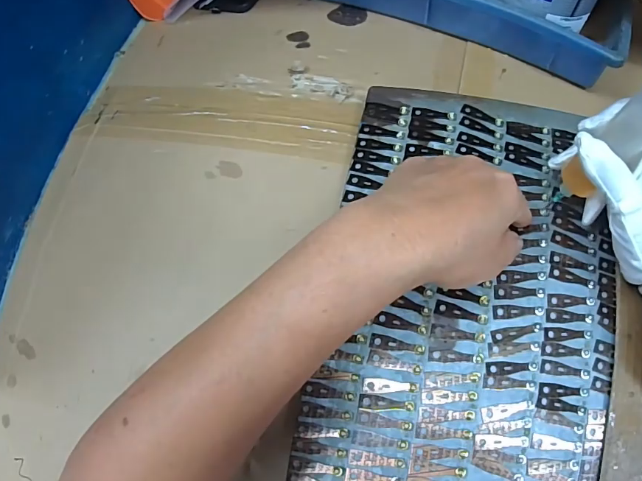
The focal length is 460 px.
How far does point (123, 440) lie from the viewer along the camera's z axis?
0.163m

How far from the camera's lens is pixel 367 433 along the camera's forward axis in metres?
0.256

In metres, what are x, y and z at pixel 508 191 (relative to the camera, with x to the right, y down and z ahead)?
(0.095, -0.027, 0.217)

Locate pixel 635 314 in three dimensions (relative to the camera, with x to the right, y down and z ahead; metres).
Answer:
(0.209, 0.044, 0.247)

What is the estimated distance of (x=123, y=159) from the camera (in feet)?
1.235

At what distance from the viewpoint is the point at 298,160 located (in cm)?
35.6

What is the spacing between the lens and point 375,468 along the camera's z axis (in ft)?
0.810

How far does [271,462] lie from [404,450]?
94 millimetres

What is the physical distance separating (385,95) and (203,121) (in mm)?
159

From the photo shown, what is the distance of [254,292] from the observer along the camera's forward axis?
0.626 feet

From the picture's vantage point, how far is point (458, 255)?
19.4 cm

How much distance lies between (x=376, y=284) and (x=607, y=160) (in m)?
0.153

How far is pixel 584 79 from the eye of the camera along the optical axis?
1.197 feet

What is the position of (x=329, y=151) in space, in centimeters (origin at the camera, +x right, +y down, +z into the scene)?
(0.6, -7.1, 35.6)

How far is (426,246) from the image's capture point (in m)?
0.187
